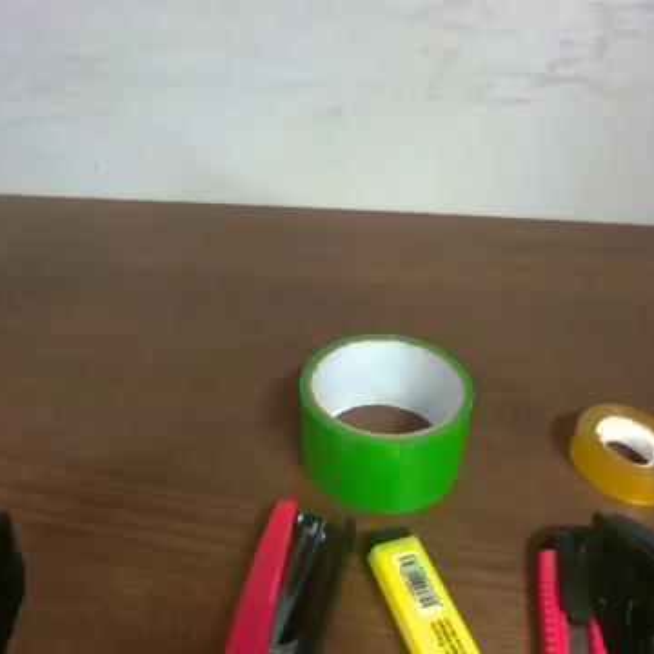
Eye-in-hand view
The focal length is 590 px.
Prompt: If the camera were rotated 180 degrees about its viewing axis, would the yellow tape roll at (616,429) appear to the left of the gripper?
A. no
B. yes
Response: B

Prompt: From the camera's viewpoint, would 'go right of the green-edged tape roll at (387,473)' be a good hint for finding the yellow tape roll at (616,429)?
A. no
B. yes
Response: B

